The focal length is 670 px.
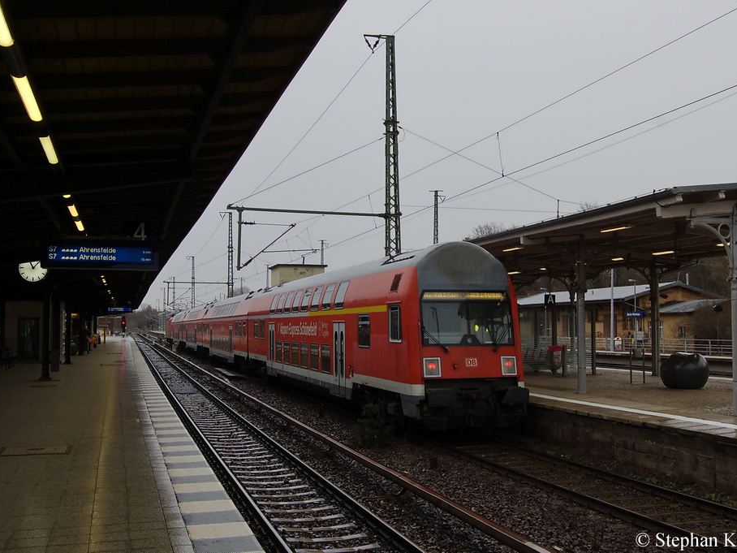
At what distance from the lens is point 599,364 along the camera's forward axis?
93.0 ft

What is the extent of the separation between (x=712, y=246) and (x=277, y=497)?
13.5 meters

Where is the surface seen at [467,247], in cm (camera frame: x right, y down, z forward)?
(168, -50, 1136)

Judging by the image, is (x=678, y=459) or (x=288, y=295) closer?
(x=678, y=459)

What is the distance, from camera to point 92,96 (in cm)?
769

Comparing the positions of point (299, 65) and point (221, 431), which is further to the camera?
point (221, 431)

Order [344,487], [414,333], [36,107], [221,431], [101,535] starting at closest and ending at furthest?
[101,535], [36,107], [344,487], [414,333], [221,431]

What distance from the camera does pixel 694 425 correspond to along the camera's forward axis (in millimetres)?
9045

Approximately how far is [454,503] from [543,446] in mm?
4639

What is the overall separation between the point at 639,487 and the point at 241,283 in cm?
4268

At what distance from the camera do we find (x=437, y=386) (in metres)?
10.4

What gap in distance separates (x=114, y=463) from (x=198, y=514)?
2.69 meters

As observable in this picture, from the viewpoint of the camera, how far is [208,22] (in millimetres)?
6081

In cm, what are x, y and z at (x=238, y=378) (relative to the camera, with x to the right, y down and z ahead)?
(-469, 368, 2418)

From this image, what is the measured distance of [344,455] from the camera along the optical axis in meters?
10.2

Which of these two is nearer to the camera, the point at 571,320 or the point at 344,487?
the point at 344,487

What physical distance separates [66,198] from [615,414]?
10.2 m

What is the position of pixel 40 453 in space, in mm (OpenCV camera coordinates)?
(-4685, 2526, 9624)

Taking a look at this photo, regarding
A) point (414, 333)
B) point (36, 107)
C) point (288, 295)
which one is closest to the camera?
point (36, 107)

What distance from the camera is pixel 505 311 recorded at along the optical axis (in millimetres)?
11241

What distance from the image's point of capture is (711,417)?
400 inches

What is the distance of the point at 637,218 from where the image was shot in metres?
12.1

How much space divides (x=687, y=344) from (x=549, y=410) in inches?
1086
